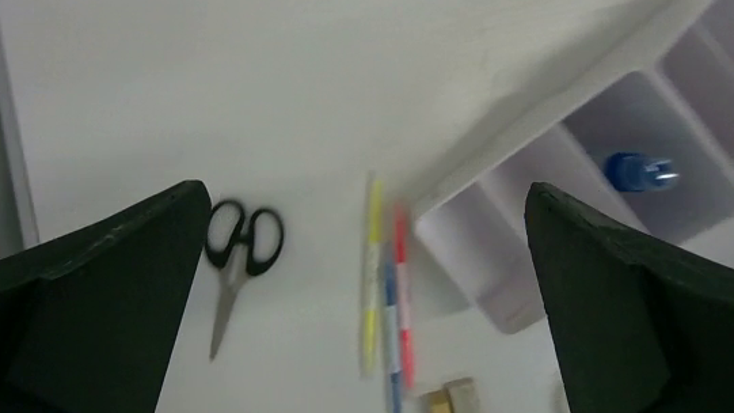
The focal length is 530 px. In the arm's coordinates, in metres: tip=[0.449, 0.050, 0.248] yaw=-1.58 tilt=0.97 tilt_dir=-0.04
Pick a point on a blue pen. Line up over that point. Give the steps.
Blue pen: at (391, 319)
Going straight down, the gripper lands at: (362, 183)
Error right in the picture ≈ 0.020 m
Error up in the picture ≈ -0.099 m
Picture right, in the arm's axes = (cos(yaw), sin(yaw)) = (cos(-1.58), sin(-1.58)) = (-0.009, -1.000)
Picture up, in the arm's axes = (-sin(yaw), cos(yaw)) = (1.000, -0.009)
Move = error right × picture right + error up × picture up = 0.020 × (-0.009, -1.000) + (-0.099) × (1.000, -0.009) = (-0.099, -0.019) m
Target = tip + move = (0.449, 0.050) + (-0.099, -0.019) = (0.350, 0.031) m
Length of the move = √((-0.099)² + (-0.019)²) = 0.101 m
Already lined up (within 0.02 m)? 0.101 ≥ 0.02, so no
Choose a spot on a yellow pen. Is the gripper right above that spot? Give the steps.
Yellow pen: at (376, 190)
Going straight down, the gripper lands at: (362, 183)
Error right in the picture ≈ 0.010 m
Error up in the picture ≈ -0.005 m
Picture right, in the arm's axes = (cos(yaw), sin(yaw)) = (cos(-1.58), sin(-1.58)) = (-0.009, -1.000)
Picture up, in the arm's axes = (-sin(yaw), cos(yaw)) = (1.000, -0.009)
Move = error right × picture right + error up × picture up = 0.010 × (-0.009, -1.000) + (-0.005) × (1.000, -0.009) = (-0.005, -0.010) m
Target = tip + move = (0.449, 0.050) + (-0.005, -0.010) = (0.444, 0.040) m
Length of the move = √((-0.005)² + (-0.010)²) = 0.011 m
Lined up (within 0.02 m)? 0.011 < 0.02, so yes
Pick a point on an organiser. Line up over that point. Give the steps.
Organiser: at (702, 79)
Going straight down, the gripper lands at: (362, 183)
Error right in the picture ≈ 0.199 m
Error up in the picture ≈ 0.061 m
Picture right, in the arm's axes = (cos(yaw), sin(yaw)) = (cos(-1.58), sin(-1.58)) = (-0.009, -1.000)
Picture up, in the arm's axes = (-sin(yaw), cos(yaw)) = (1.000, -0.009)
Move = error right × picture right + error up × picture up = 0.199 × (-0.009, -1.000) + 0.061 × (1.000, -0.009) = (0.059, -0.200) m
Target = tip + move = (0.449, 0.050) + (0.059, -0.200) = (0.508, -0.150) m
Length of the move = √(0.059² + (-0.200)²) = 0.209 m
Already lined up (within 0.02 m)? 0.209 ≥ 0.02, so no
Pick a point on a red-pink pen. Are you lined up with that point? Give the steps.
Red-pink pen: at (400, 215)
Going straight down, the gripper lands at: (362, 183)
Error right in the picture ≈ 0.028 m
Error up in the picture ≈ -0.023 m
Picture right, in the arm's axes = (cos(yaw), sin(yaw)) = (cos(-1.58), sin(-1.58)) = (-0.009, -1.000)
Picture up, in the arm's axes = (-sin(yaw), cos(yaw)) = (1.000, -0.009)
Move = error right × picture right + error up × picture up = 0.028 × (-0.009, -1.000) + (-0.023) × (1.000, -0.009) = (-0.023, -0.028) m
Target = tip + move = (0.449, 0.050) + (-0.023, -0.028) = (0.426, 0.022) m
Length of the move = √((-0.023)² + (-0.028)²) = 0.036 m
Lined up (within 0.02 m)? 0.036 ≥ 0.02, so no
